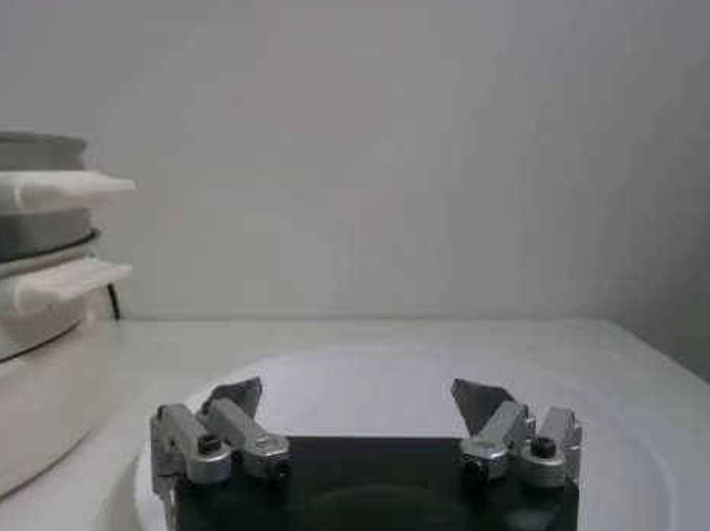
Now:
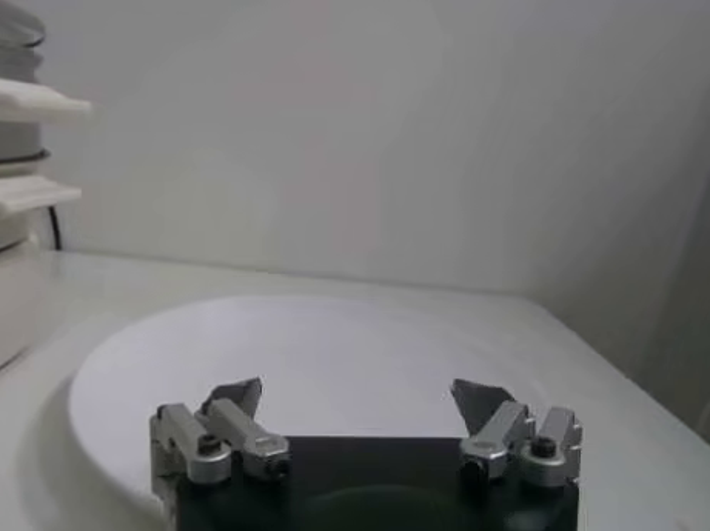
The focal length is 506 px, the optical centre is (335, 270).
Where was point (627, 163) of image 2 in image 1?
[692, 164]
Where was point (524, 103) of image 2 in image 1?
[568, 117]
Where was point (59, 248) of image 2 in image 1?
[118, 318]
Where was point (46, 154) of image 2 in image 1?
[97, 234]
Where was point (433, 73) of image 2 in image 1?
[468, 100]
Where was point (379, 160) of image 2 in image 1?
[424, 195]
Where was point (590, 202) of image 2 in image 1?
[656, 209]
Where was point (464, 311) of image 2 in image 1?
[533, 341]
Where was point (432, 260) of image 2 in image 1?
[491, 290]
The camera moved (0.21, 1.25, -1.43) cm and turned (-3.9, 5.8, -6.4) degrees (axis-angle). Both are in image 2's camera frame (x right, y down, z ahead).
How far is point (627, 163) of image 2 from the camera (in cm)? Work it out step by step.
Same point in image 1: (692, 164)
Lens distortion: small
Without the rotation = (692, 164) rotated by (3.9, -5.8, 6.4) degrees = (635, 171)
Shift in x = 635 - 627 = 8 px, too small to triangulate
Depth ≈ 62.6 cm
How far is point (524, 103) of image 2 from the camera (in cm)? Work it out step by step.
Same point in image 1: (568, 117)
Lens distortion: small
Without the rotation = (568, 117) rotated by (3.9, -5.8, 6.4) degrees = (530, 110)
Shift in y = 110 - 103 = 7 px, too small to triangulate
Depth ≈ 60.3 cm
